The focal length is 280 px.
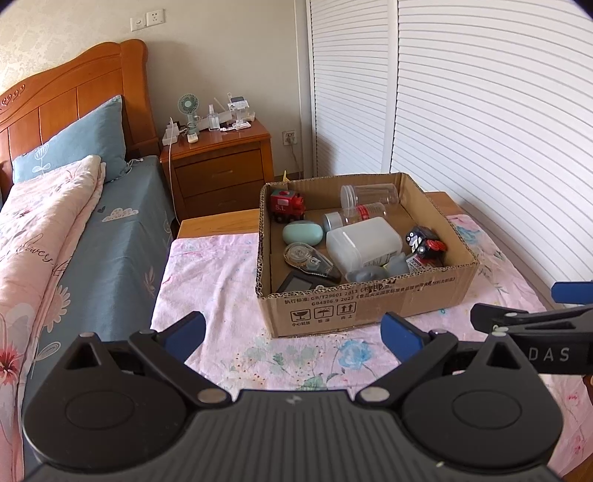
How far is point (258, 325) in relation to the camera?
32.6cm

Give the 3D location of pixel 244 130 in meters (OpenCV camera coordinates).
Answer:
(-0.221, -0.528, 1.140)

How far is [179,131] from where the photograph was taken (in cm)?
117.6

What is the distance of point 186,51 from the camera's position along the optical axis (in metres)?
1.038

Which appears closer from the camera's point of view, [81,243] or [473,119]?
[473,119]

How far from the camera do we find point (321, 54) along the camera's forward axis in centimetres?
110.0

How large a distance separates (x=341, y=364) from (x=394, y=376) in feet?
0.759

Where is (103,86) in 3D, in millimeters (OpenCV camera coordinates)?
(-875, -750, 882)

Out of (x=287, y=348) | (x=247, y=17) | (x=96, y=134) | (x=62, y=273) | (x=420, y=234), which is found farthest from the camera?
(x=247, y=17)

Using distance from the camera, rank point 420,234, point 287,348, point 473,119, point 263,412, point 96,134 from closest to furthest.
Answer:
point 263,412, point 287,348, point 420,234, point 473,119, point 96,134

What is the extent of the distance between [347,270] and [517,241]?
0.426 metres

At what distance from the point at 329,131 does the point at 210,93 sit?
2.138 feet

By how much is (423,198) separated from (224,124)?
1122 millimetres

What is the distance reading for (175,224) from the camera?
118.9 centimetres

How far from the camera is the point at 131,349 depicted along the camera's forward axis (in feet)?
0.256

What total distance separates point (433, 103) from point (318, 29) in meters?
0.863

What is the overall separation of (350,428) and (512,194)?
60.5 cm

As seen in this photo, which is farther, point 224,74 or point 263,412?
point 224,74

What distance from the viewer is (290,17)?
1.075 meters

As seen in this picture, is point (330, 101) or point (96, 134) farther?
point (330, 101)

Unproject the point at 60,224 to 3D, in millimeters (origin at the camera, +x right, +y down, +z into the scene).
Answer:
(-670, -70, 584)

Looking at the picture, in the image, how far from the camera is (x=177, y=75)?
1.097 metres

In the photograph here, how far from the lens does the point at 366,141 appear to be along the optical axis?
3.275 ft
